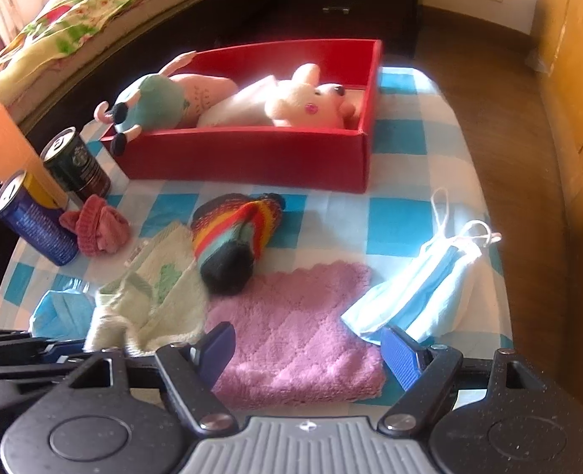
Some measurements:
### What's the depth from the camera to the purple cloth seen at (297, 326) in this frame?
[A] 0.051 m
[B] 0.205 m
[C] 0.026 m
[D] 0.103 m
B

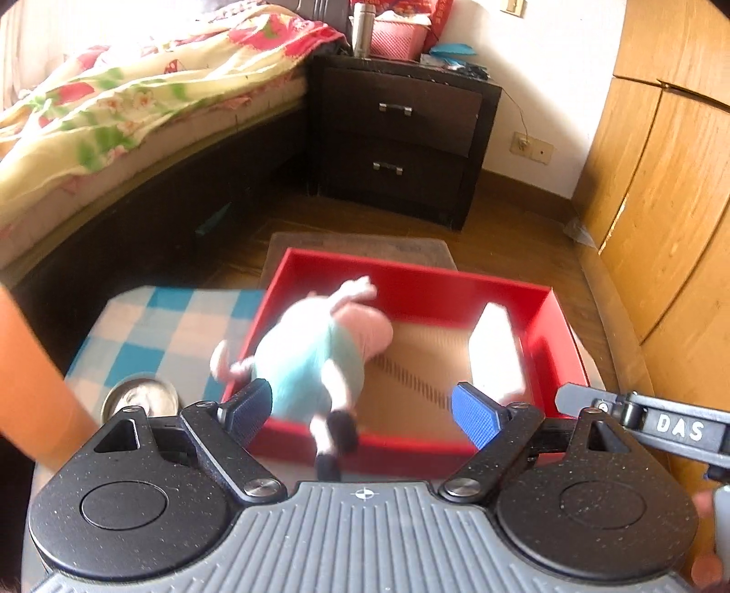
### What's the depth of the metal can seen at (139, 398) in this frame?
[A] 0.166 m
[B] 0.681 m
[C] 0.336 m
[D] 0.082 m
A

